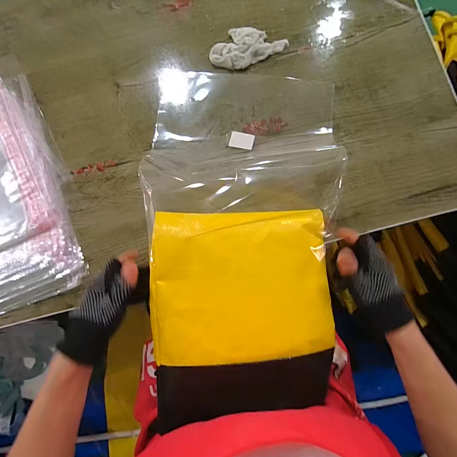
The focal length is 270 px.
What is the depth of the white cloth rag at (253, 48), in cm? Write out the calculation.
Edge pixels: (219, 67), (285, 39)
Physical size ≈ 12.5 cm
Size in pixels = sqrt((285 - 219)^2 + (67 - 39)^2) = 72 px
Distance = focal length * physical size / size in pixels = 270 * 12.5 / 72 = 46.9 cm
